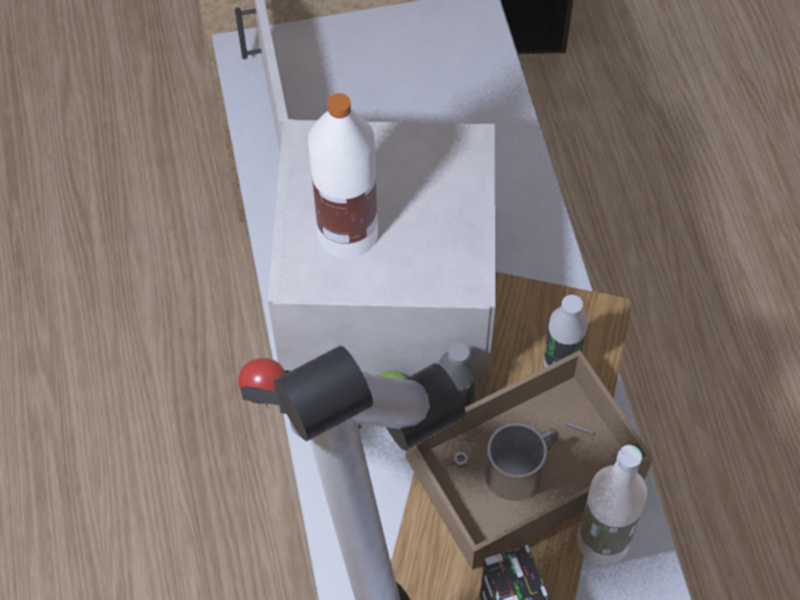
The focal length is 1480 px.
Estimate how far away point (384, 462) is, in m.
2.23
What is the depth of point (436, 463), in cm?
222.4
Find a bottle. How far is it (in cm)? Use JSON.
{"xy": [613, 509], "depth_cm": 197.9}
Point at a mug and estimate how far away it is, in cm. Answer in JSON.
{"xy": [517, 460], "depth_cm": 222.2}
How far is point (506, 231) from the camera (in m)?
2.43
